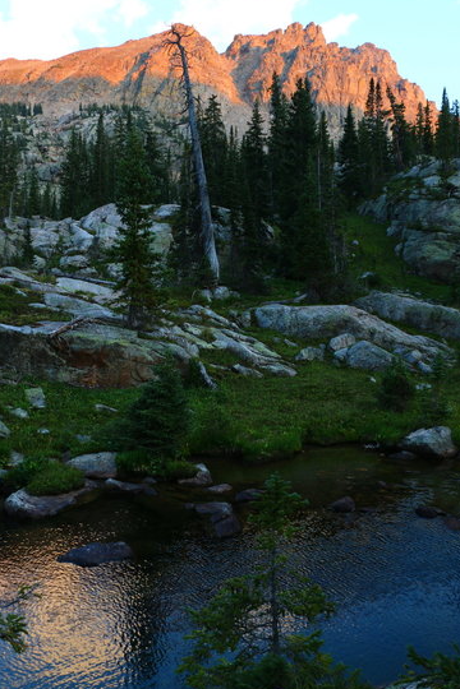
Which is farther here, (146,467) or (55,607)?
(146,467)

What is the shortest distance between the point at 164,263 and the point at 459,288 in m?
31.4

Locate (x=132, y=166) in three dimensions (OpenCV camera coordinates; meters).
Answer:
(-5.77, -10.53, 28.64)

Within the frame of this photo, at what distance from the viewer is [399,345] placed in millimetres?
37682

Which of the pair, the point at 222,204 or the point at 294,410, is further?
the point at 222,204

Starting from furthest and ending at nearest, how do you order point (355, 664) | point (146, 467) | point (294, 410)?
point (294, 410) > point (146, 467) > point (355, 664)

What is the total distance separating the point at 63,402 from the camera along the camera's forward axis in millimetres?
23613

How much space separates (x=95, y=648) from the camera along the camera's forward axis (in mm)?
9351

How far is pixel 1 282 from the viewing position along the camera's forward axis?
33226 mm

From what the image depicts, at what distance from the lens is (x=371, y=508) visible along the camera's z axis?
16.0 m

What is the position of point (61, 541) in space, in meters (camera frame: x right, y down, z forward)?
(-4.63, 5.44, 13.42)

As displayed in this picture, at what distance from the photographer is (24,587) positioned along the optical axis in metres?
5.50

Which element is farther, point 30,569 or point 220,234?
point 220,234

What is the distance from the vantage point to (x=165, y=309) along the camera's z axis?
117 ft

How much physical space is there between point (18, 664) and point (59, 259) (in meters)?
53.0

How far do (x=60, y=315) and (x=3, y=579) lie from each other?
67.9 ft

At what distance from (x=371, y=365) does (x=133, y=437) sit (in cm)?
2081

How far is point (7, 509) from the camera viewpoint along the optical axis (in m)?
15.0

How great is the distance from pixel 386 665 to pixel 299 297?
40874mm

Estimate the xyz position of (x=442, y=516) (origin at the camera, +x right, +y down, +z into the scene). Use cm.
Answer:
(671, 542, 1529)

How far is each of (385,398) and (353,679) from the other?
20073 mm

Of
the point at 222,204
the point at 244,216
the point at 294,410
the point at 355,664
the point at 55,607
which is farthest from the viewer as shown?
the point at 222,204

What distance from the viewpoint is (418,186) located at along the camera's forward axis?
73594 millimetres
